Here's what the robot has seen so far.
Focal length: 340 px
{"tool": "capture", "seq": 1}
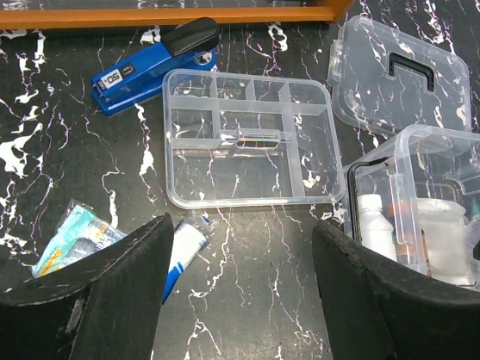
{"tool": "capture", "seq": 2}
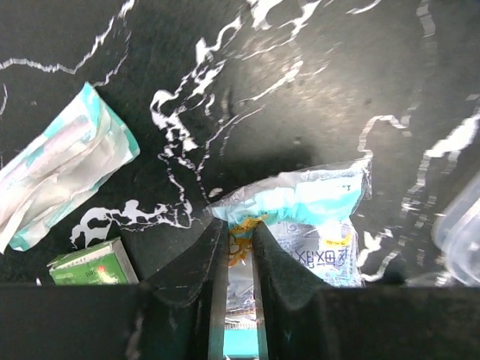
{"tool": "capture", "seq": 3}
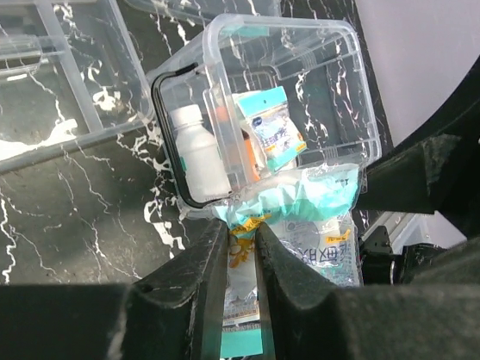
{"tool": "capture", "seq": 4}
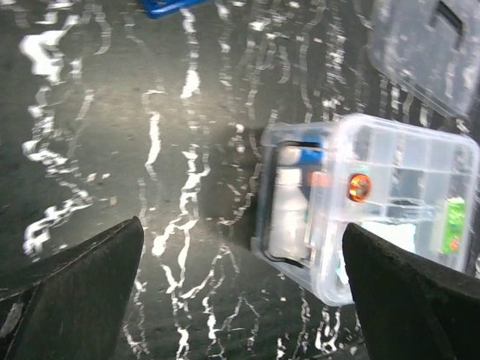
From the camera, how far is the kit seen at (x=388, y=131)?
29.1 cm
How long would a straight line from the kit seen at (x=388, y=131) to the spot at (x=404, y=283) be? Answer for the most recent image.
23.0 cm
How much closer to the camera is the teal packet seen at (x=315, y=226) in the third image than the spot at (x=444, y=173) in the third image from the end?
3.4 cm
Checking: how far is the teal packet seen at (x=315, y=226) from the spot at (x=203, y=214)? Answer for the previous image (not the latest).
22.8 cm
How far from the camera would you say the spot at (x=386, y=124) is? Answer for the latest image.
28.8 cm
